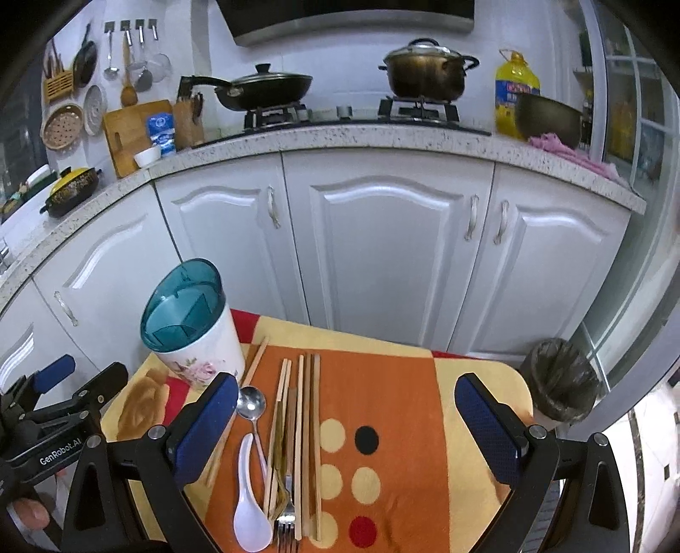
Compare the depth of point (327, 416) and point (336, 314). Which is farther?
Answer: point (336, 314)
Determine whether point (511, 424) is positioned farther from the camera than point (240, 158). Answer yes or no.
Answer: no
How much farther from the viewer is point (178, 382) than point (431, 415)? Roughly is fine.
Answer: 5 centimetres
How far back from the lens is point (235, 501)? Roughly is fine.
Answer: 20 centimetres
